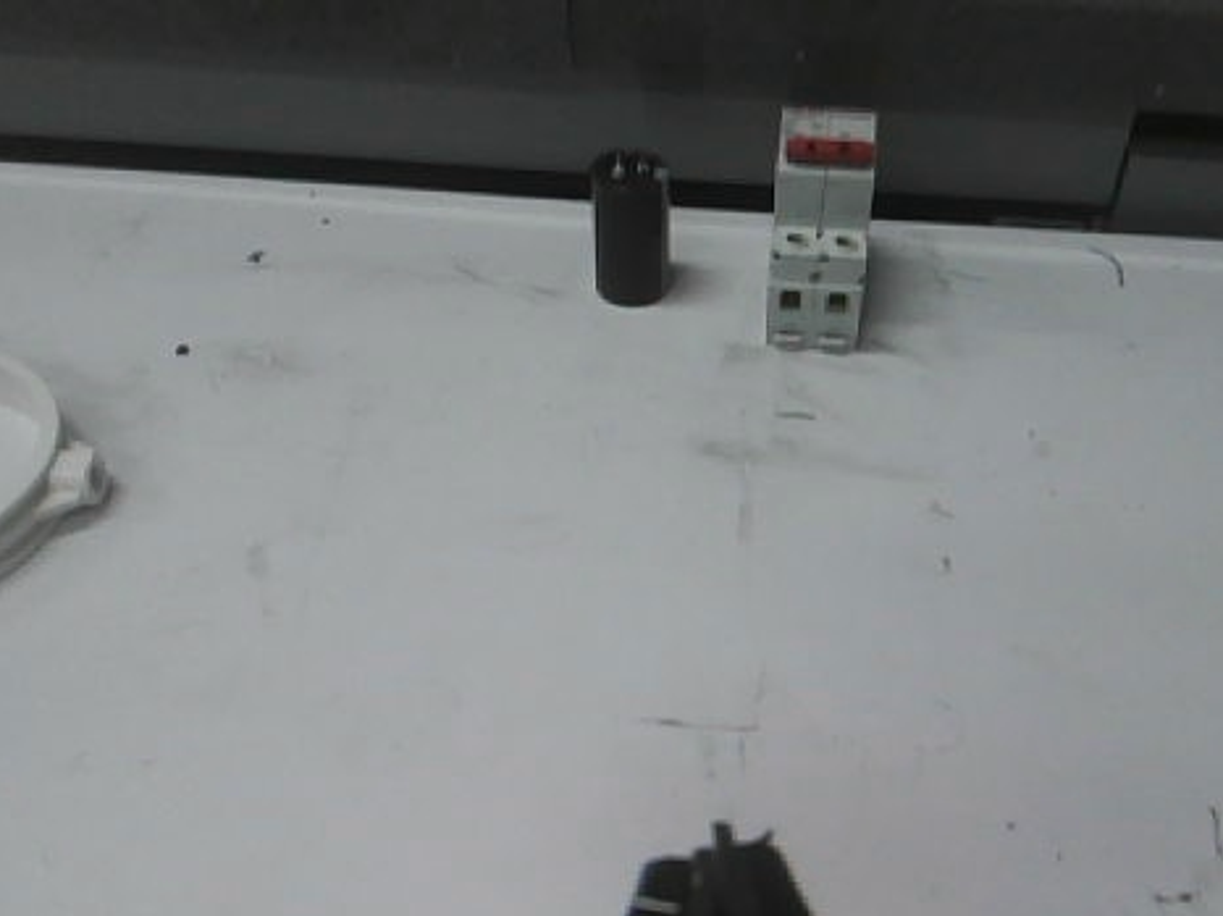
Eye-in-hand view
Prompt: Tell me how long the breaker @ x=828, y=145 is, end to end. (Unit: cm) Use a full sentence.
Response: Judging from the image, the breaker @ x=828, y=145 is about 8.7 cm long.

